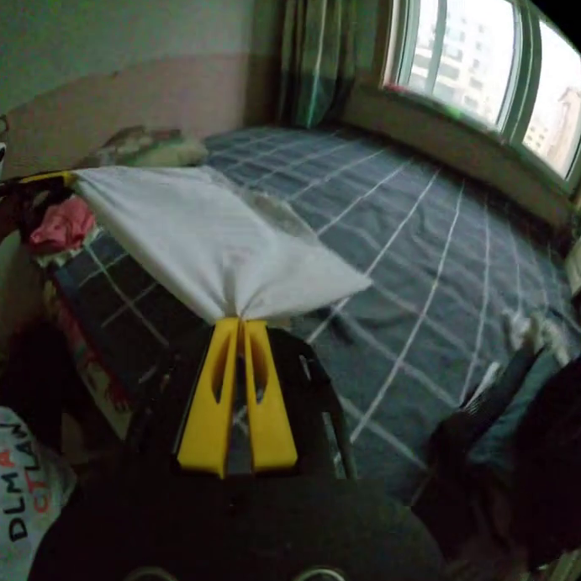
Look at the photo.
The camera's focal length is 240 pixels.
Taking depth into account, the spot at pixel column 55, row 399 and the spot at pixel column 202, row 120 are 157cm apart.
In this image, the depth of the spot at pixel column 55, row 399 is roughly 32cm.
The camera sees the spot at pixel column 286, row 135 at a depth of 132cm.
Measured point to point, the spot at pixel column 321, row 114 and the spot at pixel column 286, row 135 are 41cm apart.
